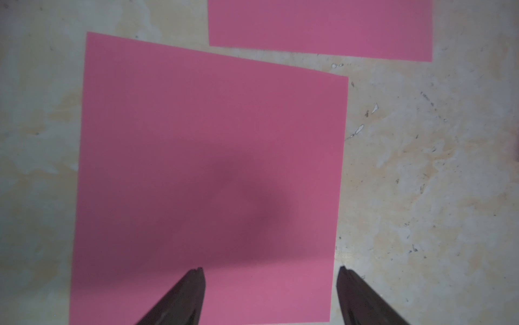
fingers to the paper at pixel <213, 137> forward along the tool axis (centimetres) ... 6.4
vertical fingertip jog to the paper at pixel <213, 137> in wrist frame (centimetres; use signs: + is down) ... -4.8
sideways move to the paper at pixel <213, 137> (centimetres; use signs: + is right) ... -3.6
